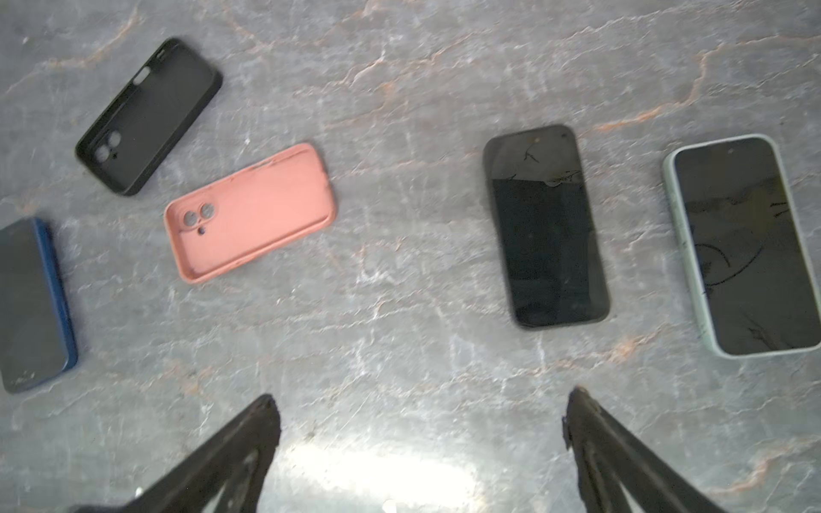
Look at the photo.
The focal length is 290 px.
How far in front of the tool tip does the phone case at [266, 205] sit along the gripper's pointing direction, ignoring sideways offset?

19.2cm.

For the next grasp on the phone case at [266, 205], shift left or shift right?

Left.

